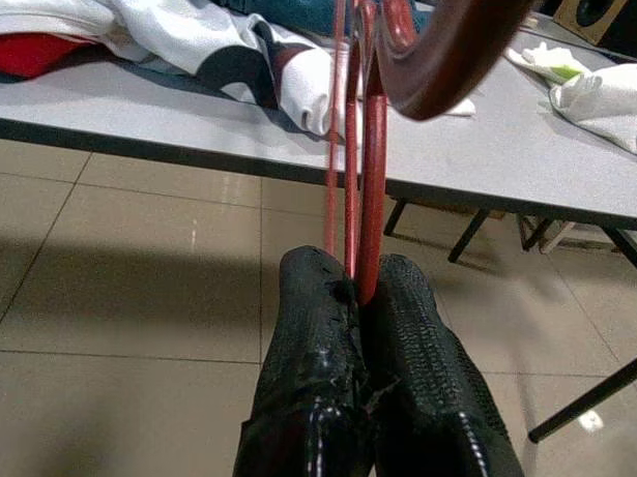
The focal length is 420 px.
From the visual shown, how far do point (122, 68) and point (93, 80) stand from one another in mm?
31

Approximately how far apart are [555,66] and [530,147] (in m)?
0.340

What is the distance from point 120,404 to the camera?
79.8 cm

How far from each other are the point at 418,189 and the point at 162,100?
0.211 metres

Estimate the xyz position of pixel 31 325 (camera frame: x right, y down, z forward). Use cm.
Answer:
(-58.5, 17.7, 85.5)

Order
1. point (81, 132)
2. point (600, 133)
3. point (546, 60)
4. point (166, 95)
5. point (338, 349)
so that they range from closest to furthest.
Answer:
point (338, 349)
point (81, 132)
point (166, 95)
point (600, 133)
point (546, 60)

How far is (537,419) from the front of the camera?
1012 millimetres

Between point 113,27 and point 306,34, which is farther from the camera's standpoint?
point 306,34

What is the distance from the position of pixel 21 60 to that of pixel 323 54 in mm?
211

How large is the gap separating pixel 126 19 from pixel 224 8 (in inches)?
3.13

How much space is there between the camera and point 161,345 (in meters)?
0.887

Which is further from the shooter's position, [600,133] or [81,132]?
[600,133]

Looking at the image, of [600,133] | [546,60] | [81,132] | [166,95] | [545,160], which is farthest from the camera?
[546,60]

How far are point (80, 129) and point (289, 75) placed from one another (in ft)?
0.485

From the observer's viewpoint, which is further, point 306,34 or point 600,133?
point 600,133

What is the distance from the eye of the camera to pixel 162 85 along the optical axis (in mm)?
336

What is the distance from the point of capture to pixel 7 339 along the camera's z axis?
82.8 centimetres

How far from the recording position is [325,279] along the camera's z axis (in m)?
0.074

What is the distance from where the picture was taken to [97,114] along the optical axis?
286 millimetres

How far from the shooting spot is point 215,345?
3.003ft

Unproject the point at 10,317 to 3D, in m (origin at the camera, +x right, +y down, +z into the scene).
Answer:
(-0.628, 0.160, 0.856)

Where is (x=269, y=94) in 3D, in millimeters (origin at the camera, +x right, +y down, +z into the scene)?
(-42, -120, 351)

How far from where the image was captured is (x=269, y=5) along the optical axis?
0.354 metres
